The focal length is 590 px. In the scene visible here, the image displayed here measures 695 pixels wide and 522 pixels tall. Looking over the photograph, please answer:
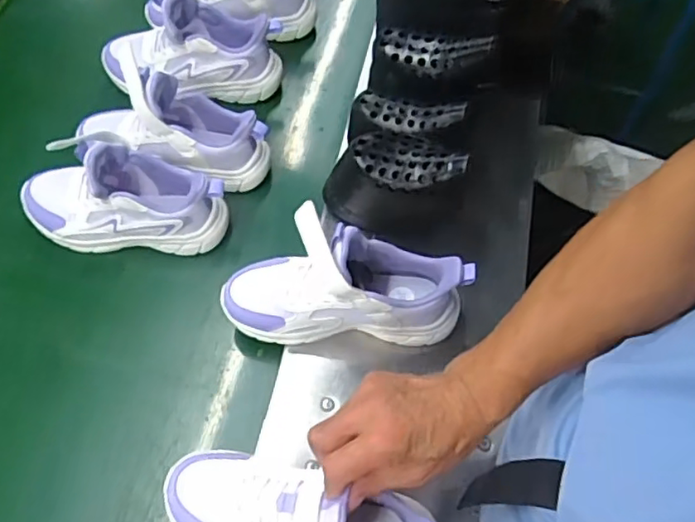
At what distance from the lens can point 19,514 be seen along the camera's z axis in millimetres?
551

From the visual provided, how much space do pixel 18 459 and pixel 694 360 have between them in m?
0.585

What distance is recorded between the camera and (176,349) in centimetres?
63.9

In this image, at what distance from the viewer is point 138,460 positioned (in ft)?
1.921

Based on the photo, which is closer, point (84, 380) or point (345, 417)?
point (345, 417)

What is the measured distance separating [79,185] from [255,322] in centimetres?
26.6

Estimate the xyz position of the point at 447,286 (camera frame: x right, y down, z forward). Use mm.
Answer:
(90, 23, 561)

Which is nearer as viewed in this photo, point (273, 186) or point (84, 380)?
point (84, 380)

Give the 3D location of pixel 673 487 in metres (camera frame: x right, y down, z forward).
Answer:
(0.145, 0.101, 0.282)

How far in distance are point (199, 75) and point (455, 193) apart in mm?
382

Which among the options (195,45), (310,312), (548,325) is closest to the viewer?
(548,325)

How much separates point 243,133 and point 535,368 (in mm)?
407

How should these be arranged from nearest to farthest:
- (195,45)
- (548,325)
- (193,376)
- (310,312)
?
1. (548,325)
2. (310,312)
3. (193,376)
4. (195,45)

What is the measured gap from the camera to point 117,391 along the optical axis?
61.6cm

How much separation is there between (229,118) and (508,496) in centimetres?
50.0

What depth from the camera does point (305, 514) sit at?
1.521ft

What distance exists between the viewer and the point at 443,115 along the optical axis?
2.080 ft

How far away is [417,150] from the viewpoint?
1.925 feet

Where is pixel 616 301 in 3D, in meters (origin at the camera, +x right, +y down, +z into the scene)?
(0.176, 0.026, 0.409)

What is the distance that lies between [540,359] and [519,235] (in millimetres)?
369

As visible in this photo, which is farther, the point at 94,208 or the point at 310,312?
the point at 94,208

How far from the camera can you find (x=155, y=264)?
683 mm

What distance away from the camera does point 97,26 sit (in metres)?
0.947
